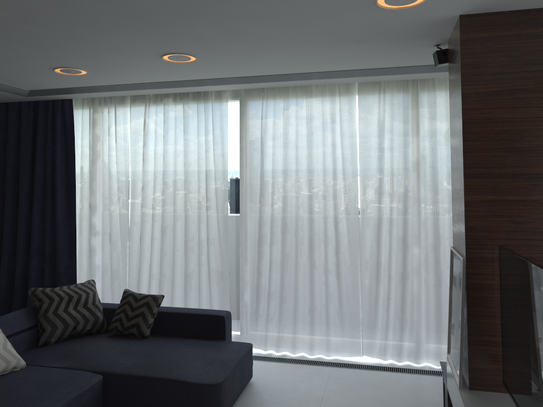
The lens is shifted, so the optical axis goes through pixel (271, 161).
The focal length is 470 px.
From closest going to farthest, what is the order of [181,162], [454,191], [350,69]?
[454,191]
[350,69]
[181,162]

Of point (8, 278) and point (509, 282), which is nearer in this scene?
point (509, 282)

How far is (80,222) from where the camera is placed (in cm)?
508

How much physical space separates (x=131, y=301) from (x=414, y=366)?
8.40 feet

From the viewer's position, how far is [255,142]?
182 inches

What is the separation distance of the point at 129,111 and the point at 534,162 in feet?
12.8

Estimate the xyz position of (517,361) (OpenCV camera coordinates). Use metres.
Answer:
(1.11, 0.91, 2.12)

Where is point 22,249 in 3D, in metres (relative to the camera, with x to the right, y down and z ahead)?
(-2.73, 0.97, 5.13)

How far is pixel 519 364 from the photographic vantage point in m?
2.09

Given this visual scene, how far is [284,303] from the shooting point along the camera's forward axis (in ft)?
14.6

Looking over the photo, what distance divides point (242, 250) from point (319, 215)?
883mm

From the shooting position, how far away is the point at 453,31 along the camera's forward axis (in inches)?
112

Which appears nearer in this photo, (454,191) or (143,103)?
(454,191)

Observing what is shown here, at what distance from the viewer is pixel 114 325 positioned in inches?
158

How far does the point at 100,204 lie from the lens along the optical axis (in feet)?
16.7

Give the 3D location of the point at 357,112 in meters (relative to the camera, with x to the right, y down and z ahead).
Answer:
(0.85, -0.49, 4.61)

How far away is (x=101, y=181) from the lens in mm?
5102

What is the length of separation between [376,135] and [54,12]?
2880 millimetres

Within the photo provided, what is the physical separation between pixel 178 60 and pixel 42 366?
96.4 inches

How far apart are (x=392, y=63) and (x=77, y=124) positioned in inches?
136

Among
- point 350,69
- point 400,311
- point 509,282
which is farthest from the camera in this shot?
point 400,311

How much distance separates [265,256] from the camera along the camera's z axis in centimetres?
456

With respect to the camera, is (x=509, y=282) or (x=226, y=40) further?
(x=226, y=40)
